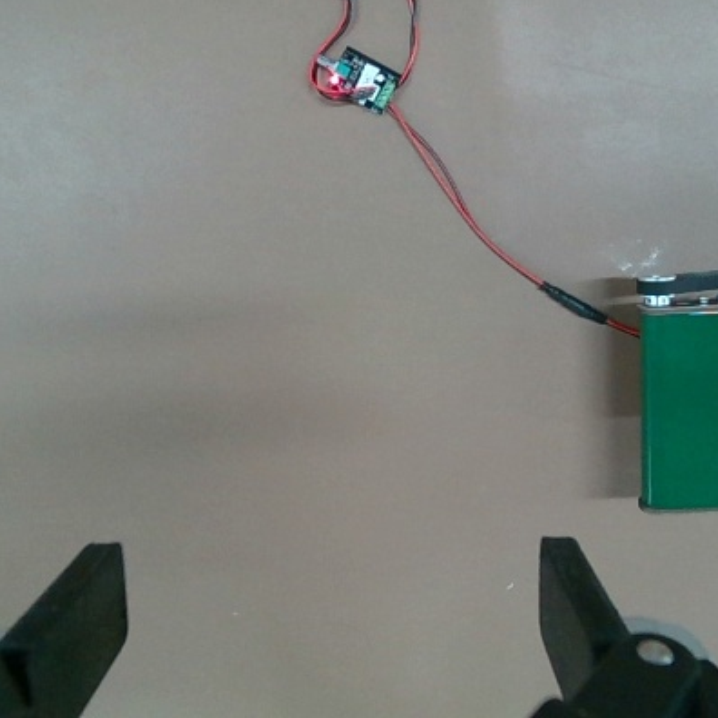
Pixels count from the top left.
<question>How far left or right, up or down, and forward or back must the fingertips move to reach the small circuit board at column 368, row 82?</question>
<answer>right 0.0 centimeters, then up 19.0 centimeters, then forward 39.9 centimeters</answer>
